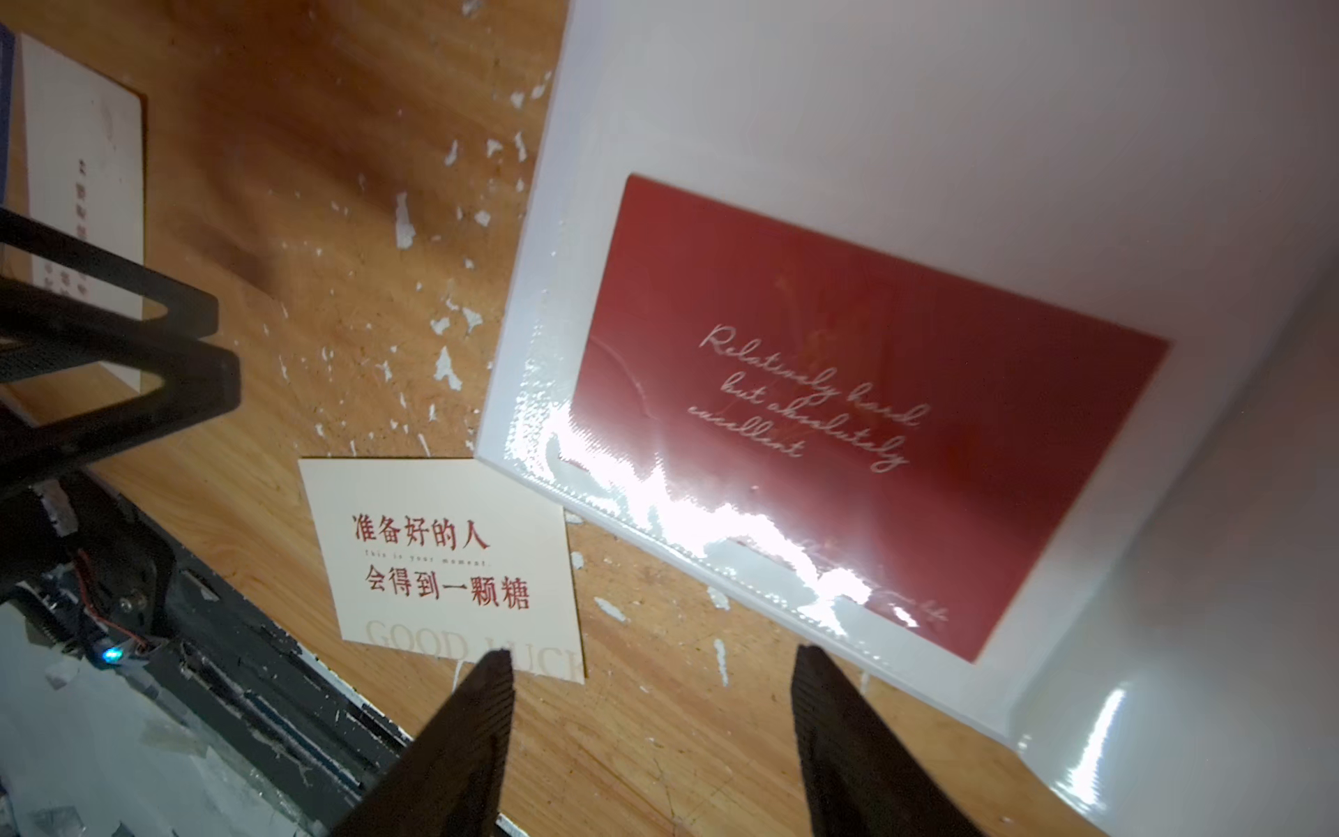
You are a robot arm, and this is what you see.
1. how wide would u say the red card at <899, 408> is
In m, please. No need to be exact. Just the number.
0.09
